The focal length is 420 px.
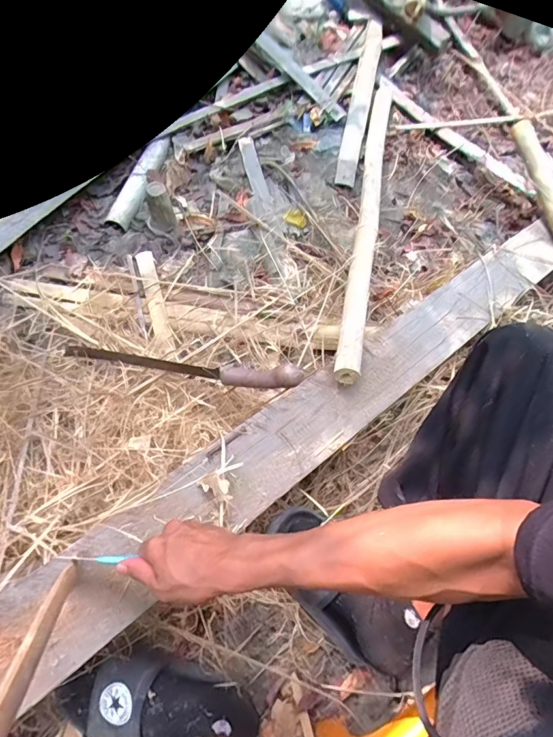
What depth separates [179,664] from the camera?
1.803 feet

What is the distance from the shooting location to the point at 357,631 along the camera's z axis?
1.842 ft

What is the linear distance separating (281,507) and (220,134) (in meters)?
0.86

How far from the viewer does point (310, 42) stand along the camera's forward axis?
3.941 ft

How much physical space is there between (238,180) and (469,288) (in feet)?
1.82

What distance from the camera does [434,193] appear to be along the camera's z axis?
1012 mm

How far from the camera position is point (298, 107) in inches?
41.05

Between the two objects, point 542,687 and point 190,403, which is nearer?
point 542,687

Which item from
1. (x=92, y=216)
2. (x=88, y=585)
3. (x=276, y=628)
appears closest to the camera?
(x=88, y=585)

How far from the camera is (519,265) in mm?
777

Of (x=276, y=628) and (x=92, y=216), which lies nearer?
(x=276, y=628)

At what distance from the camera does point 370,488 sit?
0.67 metres

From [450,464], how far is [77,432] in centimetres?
53.1

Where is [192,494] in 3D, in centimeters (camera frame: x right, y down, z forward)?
(-10.4, 15.4, 52.0)

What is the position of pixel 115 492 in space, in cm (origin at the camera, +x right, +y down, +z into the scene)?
(-22.5, 17.3, 59.4)

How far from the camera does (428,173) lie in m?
1.03

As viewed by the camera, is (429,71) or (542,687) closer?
(542,687)

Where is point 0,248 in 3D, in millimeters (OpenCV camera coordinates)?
(-508, -222, 781)

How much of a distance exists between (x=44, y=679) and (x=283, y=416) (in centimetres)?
37.9

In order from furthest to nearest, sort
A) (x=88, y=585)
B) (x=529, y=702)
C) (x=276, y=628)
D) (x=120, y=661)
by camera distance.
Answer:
(x=276, y=628) > (x=120, y=661) > (x=88, y=585) > (x=529, y=702)

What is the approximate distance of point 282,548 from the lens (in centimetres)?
35.8

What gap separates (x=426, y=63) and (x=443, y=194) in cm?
57.5

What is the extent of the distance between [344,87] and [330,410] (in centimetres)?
95.1
